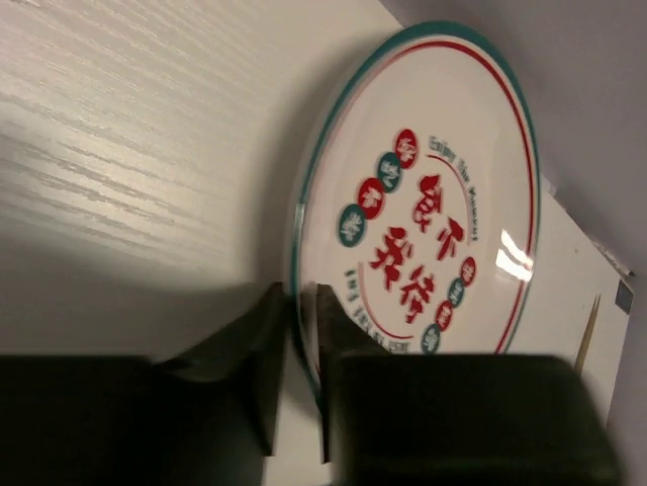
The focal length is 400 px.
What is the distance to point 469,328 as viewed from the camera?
246 millimetres

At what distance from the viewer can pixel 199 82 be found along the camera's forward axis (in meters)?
0.126

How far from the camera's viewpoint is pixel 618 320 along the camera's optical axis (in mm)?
564

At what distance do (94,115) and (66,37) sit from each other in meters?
0.020

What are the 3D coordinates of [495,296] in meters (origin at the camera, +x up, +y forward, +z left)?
(-0.032, 0.256, -0.117)

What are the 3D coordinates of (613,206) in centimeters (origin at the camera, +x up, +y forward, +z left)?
(3.8, 36.8, -27.9)

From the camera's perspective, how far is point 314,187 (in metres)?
0.147

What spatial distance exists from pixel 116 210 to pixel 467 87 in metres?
0.169

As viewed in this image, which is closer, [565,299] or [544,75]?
[544,75]

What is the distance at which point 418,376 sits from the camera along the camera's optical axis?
34mm

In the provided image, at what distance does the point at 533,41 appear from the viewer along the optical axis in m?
0.191

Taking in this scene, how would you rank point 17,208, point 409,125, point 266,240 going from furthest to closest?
point 409,125 → point 266,240 → point 17,208

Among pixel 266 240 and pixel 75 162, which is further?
pixel 266 240

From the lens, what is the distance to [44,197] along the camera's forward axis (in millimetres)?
103

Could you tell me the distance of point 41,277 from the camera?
4.11 inches

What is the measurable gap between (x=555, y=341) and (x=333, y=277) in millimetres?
330

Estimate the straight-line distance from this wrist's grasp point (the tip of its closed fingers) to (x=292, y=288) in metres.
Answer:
0.008

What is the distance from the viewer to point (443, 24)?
16.6cm

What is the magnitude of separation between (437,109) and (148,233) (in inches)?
5.60

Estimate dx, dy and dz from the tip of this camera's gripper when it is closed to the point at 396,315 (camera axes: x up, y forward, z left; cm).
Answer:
(-1.7, 4.8, -4.6)

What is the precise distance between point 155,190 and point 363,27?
11.2 cm

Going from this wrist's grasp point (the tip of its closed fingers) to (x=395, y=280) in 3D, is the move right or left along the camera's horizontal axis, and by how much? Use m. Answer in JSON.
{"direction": "right", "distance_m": 0.044}

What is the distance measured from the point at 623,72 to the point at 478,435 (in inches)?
9.49

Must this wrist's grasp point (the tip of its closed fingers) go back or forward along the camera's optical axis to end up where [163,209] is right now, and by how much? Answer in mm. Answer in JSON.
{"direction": "back", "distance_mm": 26}

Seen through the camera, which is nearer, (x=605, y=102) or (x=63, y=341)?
(x=63, y=341)

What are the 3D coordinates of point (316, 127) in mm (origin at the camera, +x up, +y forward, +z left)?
(42, 140, 0)

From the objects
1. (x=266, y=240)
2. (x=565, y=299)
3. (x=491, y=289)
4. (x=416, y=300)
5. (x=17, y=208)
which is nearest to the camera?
(x=17, y=208)
